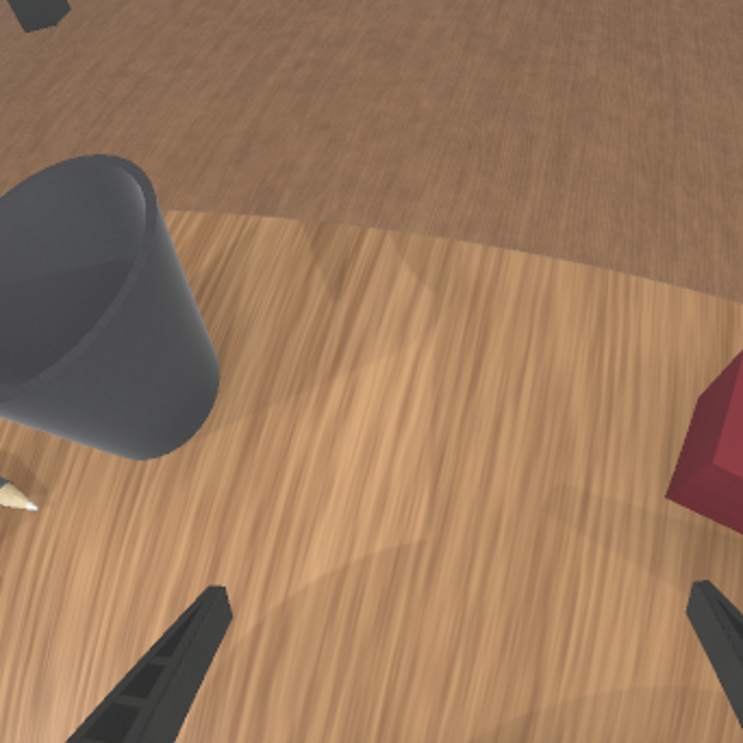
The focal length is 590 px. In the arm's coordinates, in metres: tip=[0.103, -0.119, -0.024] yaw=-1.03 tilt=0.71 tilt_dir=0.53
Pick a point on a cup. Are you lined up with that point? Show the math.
Cup: pixel (55, 294)
Where the gripper would land if lowered vertically: (456, 620)
Offset right in the picture ≈ -0.128 m
Offset up in the picture ≈ 0.092 m
Picture right, in the arm's axes = (cos(yaw), sin(yaw)) = (cos(-1.03), sin(-1.03)) = (0.515, -0.857)
Picture up, in the arm's axes = (-sin(yaw), cos(yaw)) = (0.857, 0.515)
Move = offset right · picture right + offset up · picture up = -0.128 · (0.515, -0.857) + 0.092 · (0.857, 0.515) = (0.013, 0.157) m
Target = tip + move = (0.103, -0.119) + (0.013, 0.157) = (0.116, 0.038) m
Length of the move = √(0.013² + 0.157²) = 0.158 m
Lined up (within 0.02 m)? 0.158 ≥ 0.02, so no
